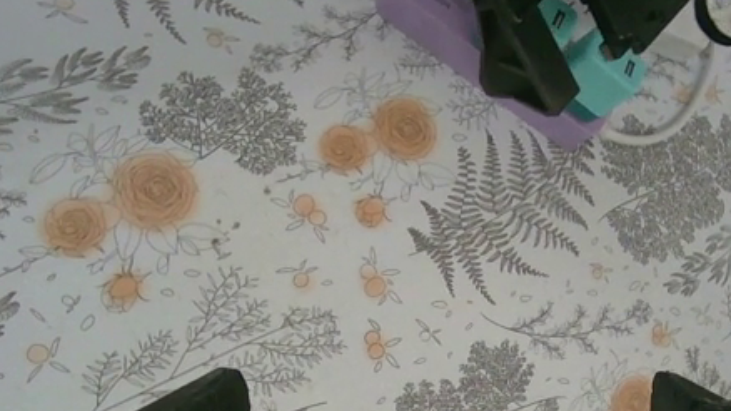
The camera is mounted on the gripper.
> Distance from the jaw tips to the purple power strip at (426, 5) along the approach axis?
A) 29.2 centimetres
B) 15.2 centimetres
A)
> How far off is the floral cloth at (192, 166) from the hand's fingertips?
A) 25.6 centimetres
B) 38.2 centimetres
A)
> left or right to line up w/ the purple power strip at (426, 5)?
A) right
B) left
B)
